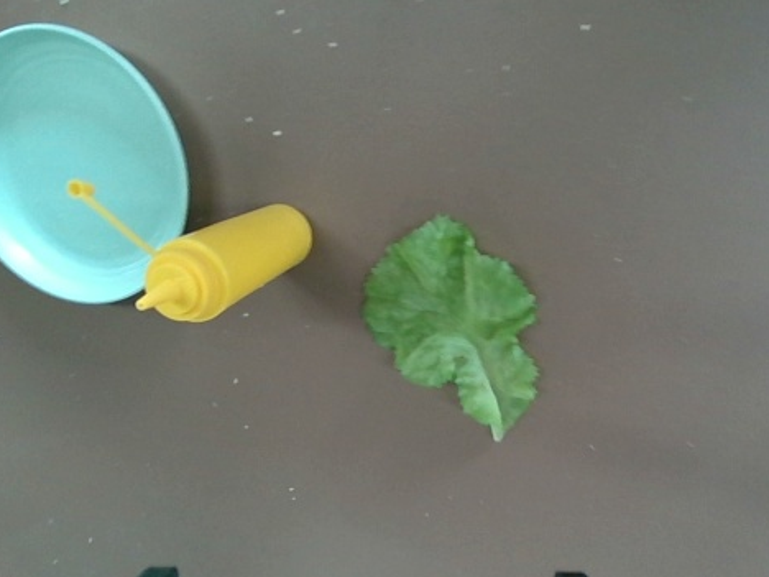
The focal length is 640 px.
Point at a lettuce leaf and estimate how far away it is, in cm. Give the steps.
Location: (455, 321)
Opposite edges: (382, 257), (536, 388)
Size in pixels = √((536 - 382)² + (388 - 257)²) = 202 px
True size ≈ 14.9 cm
Distance = focal length · true size / size in pixels = 640 · 14.9 / 202 = 47.2 cm
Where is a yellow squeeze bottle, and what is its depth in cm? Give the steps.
Location: (225, 260)
Opposite edges: (211, 226), (235, 303)
Size in pixels = √((235 - 211)² + (303 - 226)²) = 81 px
True size ≈ 4.8 cm
Distance = focal length · true size / size in pixels = 640 · 4.8 / 81 = 37.9 cm
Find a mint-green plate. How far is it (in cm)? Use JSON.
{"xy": [58, 140], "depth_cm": 48.4}
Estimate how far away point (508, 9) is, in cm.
39.2
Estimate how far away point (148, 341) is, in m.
0.54
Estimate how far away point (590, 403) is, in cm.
47.2
